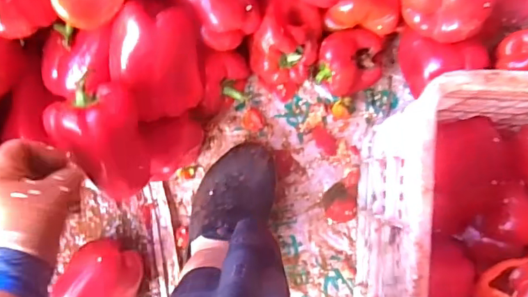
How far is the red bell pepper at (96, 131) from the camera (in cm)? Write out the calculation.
Edges: (52, 102), (141, 189)
Physical size ~ 13.2 cm
Apparent size = sqrt((141 - 52)**2 + (189 - 102)**2) = 124 px
Focal length ~ 520 px
Depth = focal length * physical size / apparent size = 520 * 13.2 / 124 = 55.4 cm
